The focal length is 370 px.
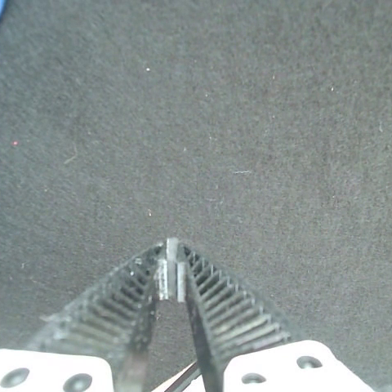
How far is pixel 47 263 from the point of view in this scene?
0.706ft

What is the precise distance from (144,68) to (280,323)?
0.460ft

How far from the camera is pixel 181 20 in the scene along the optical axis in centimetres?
17.6

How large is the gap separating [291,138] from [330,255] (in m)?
0.071

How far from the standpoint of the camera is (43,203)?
205 mm

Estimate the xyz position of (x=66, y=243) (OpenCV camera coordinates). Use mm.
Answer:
(-72, 26, 211)

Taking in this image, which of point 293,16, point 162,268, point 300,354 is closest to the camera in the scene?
point 300,354

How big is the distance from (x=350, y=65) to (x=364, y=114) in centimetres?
2.6

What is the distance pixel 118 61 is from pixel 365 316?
0.198 m

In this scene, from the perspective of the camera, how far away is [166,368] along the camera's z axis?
233 millimetres

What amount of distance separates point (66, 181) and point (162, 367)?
128 millimetres

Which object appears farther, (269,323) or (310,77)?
(310,77)

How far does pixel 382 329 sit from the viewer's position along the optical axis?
0.221m

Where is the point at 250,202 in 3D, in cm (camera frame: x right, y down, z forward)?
(3.0, 0.4, 20.1)

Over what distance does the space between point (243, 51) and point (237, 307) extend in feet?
0.426

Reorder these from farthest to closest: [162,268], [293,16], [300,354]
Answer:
[293,16] > [162,268] > [300,354]

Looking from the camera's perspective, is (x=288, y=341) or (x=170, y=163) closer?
(x=288, y=341)

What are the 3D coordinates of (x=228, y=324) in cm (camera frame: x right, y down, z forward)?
(0.8, 3.1, 9.0)

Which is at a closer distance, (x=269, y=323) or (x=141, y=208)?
(x=269, y=323)

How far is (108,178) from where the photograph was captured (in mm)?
199

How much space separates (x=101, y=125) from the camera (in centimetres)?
19.1

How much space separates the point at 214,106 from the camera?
0.187 m

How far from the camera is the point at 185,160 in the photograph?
0.639 ft
